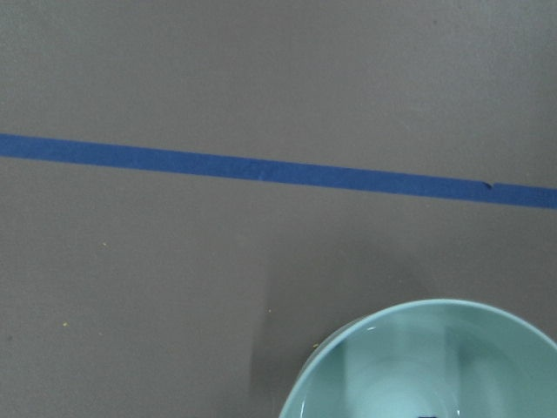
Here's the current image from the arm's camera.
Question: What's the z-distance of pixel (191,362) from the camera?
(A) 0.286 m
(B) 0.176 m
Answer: (B)

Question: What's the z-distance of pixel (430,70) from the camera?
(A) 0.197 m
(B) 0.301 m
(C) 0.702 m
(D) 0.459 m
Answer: (A)

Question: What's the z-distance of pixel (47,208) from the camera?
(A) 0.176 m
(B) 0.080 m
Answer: (A)

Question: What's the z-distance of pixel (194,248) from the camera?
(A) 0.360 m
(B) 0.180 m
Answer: (B)

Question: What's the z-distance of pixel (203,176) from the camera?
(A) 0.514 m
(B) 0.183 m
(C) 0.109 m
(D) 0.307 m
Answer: (B)

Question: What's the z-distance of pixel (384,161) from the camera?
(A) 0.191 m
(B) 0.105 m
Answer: (A)

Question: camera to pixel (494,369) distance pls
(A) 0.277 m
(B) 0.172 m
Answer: (B)

